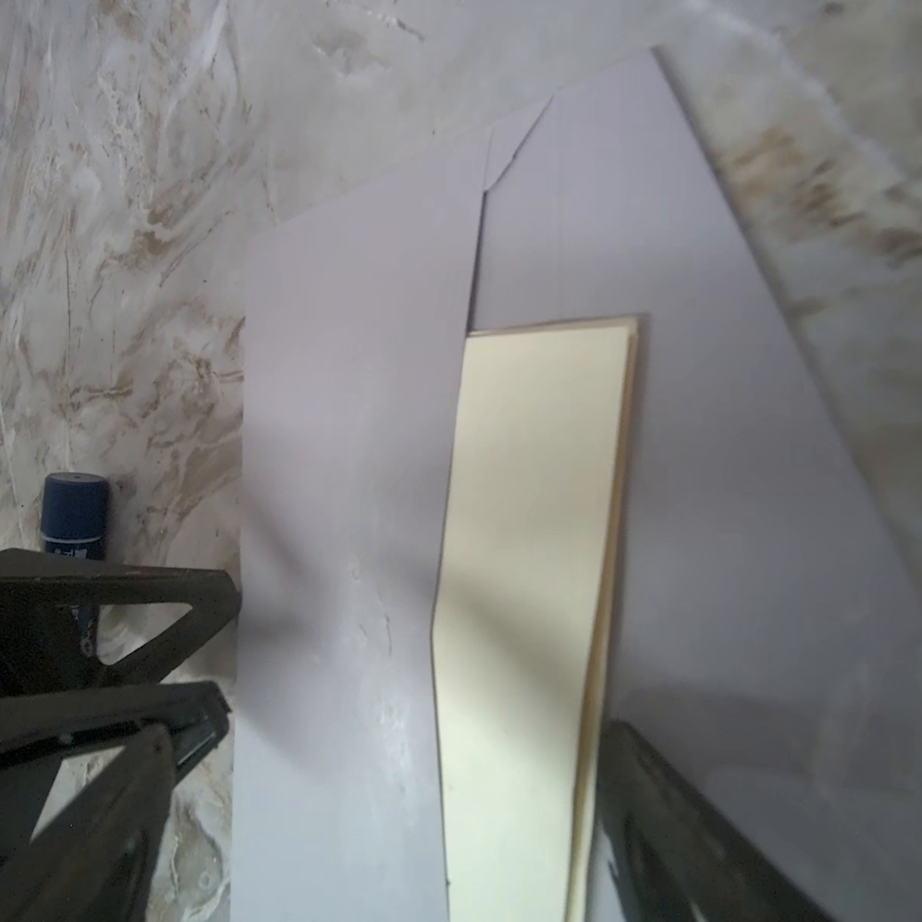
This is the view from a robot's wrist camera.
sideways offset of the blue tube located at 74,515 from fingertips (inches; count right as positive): -5
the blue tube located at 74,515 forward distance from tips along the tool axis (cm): 14
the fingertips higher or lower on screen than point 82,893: higher
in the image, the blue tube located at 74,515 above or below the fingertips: above
